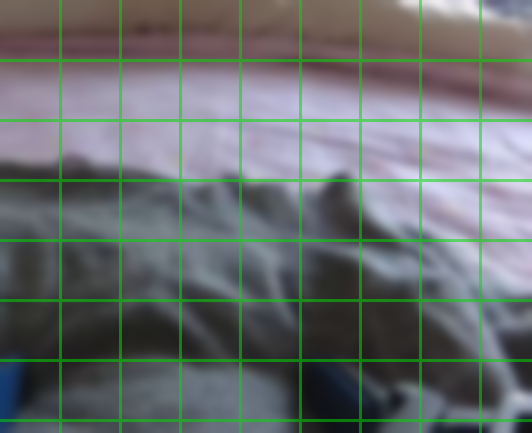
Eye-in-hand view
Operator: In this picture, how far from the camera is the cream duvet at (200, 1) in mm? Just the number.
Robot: 572
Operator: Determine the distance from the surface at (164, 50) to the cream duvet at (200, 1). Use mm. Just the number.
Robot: 75
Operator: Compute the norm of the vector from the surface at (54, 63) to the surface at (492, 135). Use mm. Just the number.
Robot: 458
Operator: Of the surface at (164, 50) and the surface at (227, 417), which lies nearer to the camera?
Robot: surface at (227, 417)
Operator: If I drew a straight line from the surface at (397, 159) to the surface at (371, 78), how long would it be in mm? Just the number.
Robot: 262
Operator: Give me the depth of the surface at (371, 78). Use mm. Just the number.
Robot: 564
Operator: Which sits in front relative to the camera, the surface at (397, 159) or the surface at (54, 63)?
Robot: surface at (397, 159)
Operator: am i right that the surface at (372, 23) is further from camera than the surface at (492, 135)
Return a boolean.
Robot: true
